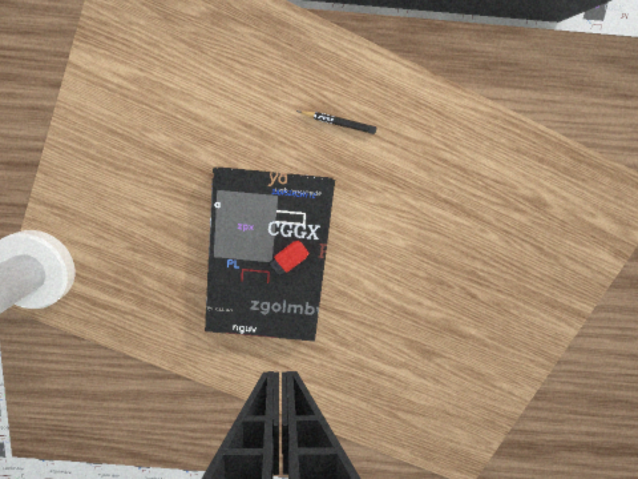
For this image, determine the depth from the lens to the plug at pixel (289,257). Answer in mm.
429
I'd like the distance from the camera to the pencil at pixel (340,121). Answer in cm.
42.4
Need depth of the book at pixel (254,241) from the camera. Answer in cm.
43.4
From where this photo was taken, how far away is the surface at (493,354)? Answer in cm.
51.7
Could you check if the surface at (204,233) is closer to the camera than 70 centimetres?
yep
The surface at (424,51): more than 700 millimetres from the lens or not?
nope
